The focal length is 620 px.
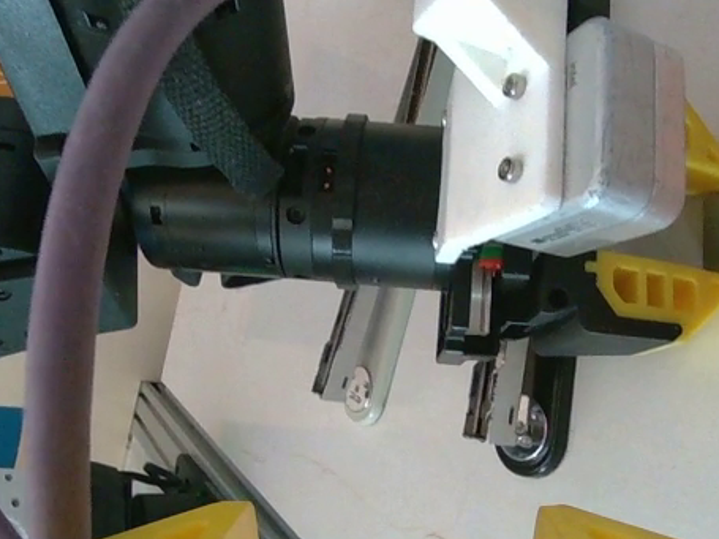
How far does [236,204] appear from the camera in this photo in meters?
0.20

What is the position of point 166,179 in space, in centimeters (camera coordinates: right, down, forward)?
(-5.9, -2.8, 19.7)

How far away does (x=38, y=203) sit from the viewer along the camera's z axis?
18.9cm

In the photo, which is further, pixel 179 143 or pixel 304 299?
pixel 304 299

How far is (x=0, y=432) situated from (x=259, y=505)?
0.42m

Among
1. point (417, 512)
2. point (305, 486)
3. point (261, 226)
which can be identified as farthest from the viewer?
point (305, 486)

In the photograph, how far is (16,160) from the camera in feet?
0.63

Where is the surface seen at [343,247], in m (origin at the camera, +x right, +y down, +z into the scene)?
(-0.005, -0.007, 0.194)

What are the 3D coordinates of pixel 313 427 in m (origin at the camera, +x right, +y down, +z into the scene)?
(-0.032, 0.110, 0.429)

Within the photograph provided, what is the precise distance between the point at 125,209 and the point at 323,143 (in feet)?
0.22

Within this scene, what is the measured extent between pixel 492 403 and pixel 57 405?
199 mm

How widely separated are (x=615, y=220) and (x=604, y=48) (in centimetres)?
3.7

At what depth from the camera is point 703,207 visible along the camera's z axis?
0.732ft

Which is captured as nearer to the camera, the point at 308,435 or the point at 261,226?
the point at 261,226

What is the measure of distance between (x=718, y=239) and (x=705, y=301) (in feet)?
0.11

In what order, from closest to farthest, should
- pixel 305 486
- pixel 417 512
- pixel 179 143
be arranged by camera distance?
1. pixel 179 143
2. pixel 417 512
3. pixel 305 486

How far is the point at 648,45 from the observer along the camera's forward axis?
5.16 inches

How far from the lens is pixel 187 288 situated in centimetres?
73.5

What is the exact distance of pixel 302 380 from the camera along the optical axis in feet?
1.50

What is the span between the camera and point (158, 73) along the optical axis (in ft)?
0.29

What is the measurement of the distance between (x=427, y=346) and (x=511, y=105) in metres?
0.21

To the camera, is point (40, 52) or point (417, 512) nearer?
point (40, 52)

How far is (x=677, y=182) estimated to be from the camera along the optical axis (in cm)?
13.4
